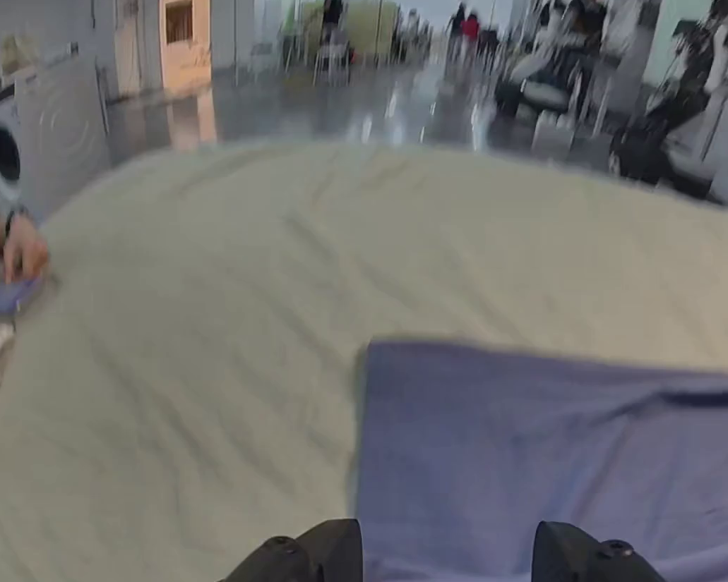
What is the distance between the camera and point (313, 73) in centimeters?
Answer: Maybe 514.3 centimetres.
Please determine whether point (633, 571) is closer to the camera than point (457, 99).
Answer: Yes
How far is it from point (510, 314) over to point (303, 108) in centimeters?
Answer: It's about 394.8 centimetres.
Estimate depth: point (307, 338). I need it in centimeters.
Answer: Maybe 35.9 centimetres.
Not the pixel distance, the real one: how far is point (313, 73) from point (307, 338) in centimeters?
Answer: 573.6 centimetres
